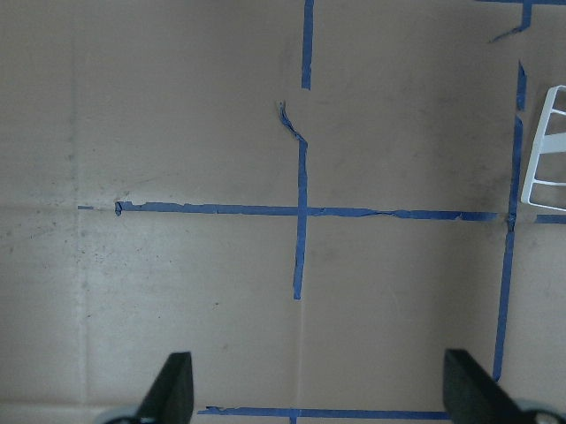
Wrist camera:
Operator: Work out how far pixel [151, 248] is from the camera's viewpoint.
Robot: That's 459 millimeters.
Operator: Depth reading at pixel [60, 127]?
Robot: It's roughly 445 millimeters from the lens.
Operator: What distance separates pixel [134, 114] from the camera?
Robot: Roughly 444 millimeters.
